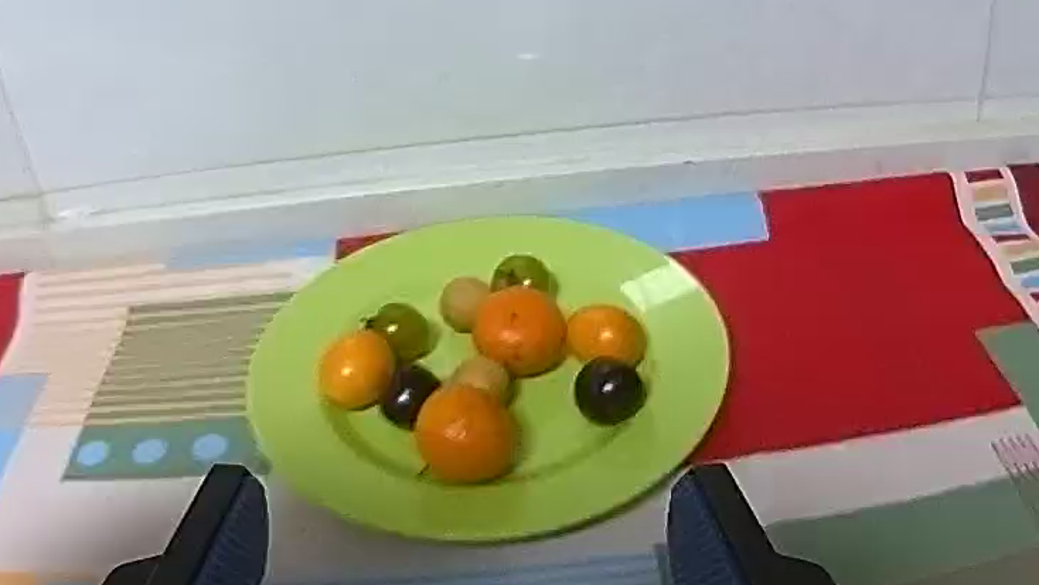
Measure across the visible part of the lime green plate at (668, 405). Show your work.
Real span ≈ 21.7 cm
Edge pixels: (246, 399), (731, 362)
Span in pixels = sqrt((731 - 246)^2 + (399 - 362)^2) = 486 px
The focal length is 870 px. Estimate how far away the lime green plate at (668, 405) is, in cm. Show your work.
Depth = focal length * real span / span in pixels = 870 * 21.7 / 486 = 38.8 cm
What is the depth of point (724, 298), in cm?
43.0
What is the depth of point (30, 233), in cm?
49.8
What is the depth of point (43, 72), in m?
0.46
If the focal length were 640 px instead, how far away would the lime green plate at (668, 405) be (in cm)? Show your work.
Depth = focal length * real span / span in pixels = 640 * 21.7 / 486 = 28.6 cm
